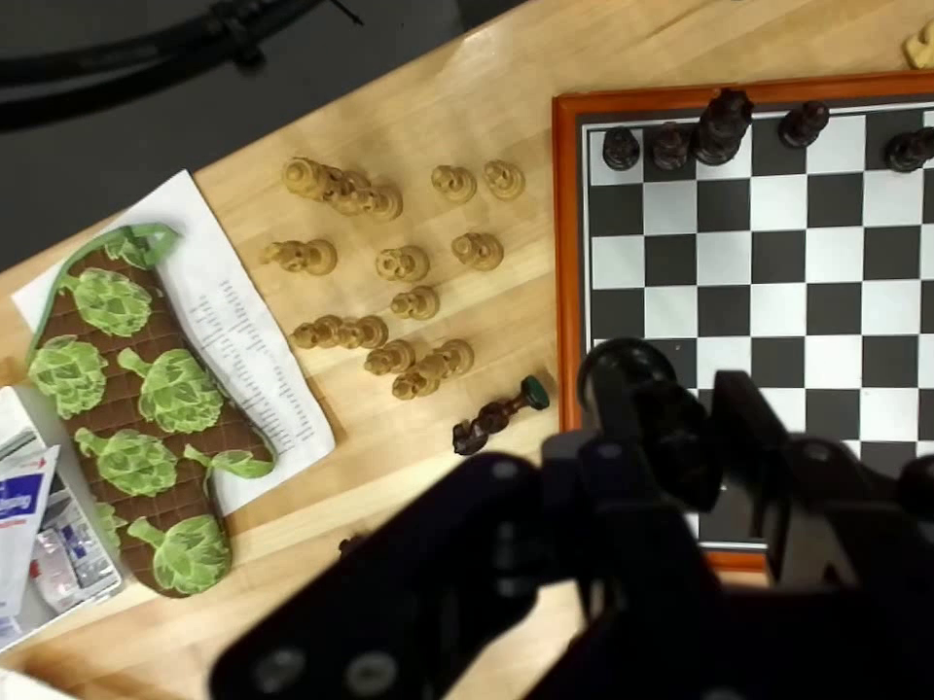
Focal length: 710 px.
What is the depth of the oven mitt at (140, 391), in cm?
61.4
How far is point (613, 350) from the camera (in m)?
0.212
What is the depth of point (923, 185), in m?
0.510
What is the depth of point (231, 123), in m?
1.581
